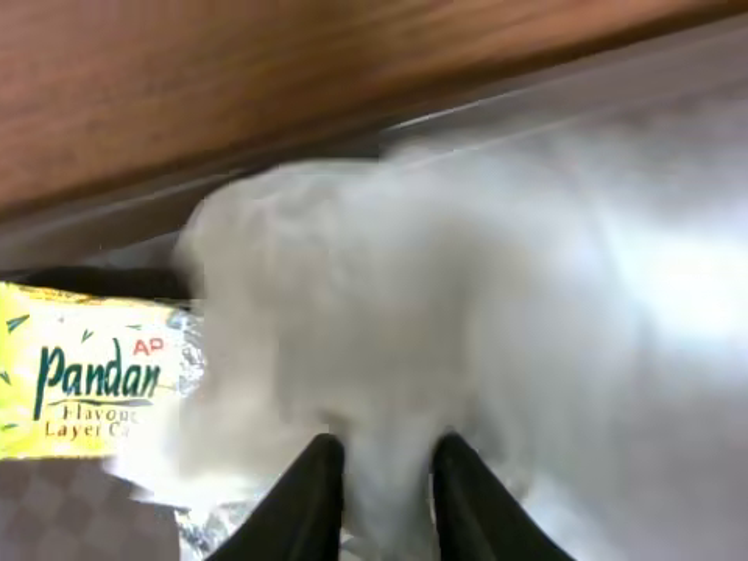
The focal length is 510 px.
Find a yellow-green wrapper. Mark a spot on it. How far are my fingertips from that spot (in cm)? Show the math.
Where the fingertips would meet: pixel (377, 461), depth ≈ 9.5 cm
Yellow-green wrapper: pixel (78, 357), depth ≈ 15.4 cm
Ahead = object depth − fingertip depth = 15.4 − 9.5 = 5.9 cm
Right of the fingertips ≈ -9.2 cm
Down from the fingertips ≈ -1.0 cm
Straight-line distance = √(ahead² + right² + down²) = √(5.9² + (-9.2)² + (-1.0)²) = 11.0 cm
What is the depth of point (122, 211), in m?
0.17
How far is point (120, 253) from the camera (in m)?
0.17
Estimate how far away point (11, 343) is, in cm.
15.0
